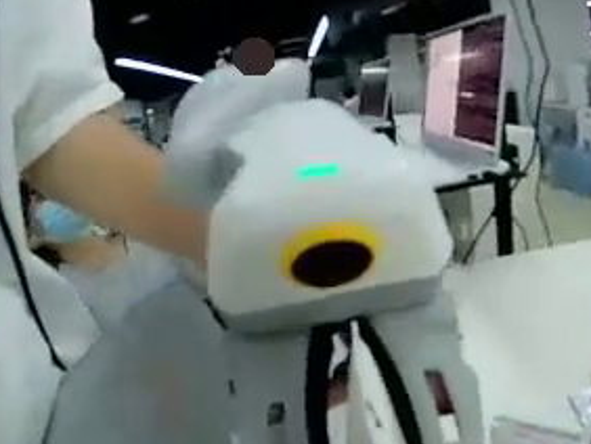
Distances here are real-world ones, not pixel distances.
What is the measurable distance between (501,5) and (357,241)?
5066mm

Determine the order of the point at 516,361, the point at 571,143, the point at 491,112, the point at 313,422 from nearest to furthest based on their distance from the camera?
the point at 313,422
the point at 516,361
the point at 491,112
the point at 571,143

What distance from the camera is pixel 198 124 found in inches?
4.98

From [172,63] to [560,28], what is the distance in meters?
4.545

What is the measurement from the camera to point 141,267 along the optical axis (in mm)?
854

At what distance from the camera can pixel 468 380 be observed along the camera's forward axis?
13.3 centimetres

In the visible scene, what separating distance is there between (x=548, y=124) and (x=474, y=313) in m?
4.109

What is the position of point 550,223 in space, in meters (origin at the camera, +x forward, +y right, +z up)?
(2.597, 1.677, 0.055)

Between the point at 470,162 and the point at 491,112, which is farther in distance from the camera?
the point at 470,162

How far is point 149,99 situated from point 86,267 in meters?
5.244

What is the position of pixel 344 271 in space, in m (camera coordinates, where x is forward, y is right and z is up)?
(0.118, 0.013, -0.013)

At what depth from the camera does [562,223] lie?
8.351ft

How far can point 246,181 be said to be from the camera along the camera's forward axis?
113 mm

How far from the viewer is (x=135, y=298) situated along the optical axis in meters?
0.788

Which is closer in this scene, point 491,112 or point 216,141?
point 216,141

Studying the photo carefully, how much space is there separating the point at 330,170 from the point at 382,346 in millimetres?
70

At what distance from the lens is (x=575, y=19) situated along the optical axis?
12.592 ft

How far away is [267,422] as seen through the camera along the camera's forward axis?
0.139 m

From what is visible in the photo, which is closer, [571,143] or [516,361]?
[516,361]

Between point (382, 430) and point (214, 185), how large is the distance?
0.082 metres

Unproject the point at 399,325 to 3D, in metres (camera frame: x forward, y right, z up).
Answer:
(0.146, 0.036, -0.036)

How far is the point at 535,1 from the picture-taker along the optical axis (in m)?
3.884

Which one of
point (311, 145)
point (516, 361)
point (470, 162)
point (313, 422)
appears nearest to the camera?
point (311, 145)
